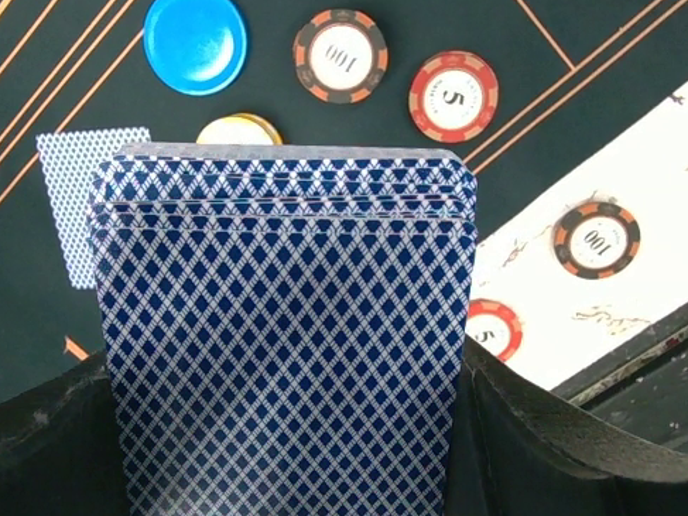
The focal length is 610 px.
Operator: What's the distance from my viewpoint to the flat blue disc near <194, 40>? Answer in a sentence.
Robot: It's about 28.6 centimeters away.
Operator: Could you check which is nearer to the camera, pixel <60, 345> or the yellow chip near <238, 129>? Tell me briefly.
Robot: Should be the yellow chip near <238, 129>.
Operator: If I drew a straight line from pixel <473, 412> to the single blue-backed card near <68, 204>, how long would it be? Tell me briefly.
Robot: Just about 28.7 centimeters.
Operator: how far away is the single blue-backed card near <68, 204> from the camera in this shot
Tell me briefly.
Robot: Approximately 32.8 centimeters.
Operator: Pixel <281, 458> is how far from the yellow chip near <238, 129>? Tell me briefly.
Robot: Roughly 20.5 centimeters.
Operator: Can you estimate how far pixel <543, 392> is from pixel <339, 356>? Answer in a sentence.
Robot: The distance is about 3.5 centimeters.
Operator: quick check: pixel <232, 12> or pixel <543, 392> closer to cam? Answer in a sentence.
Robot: Pixel <543, 392> is in front.
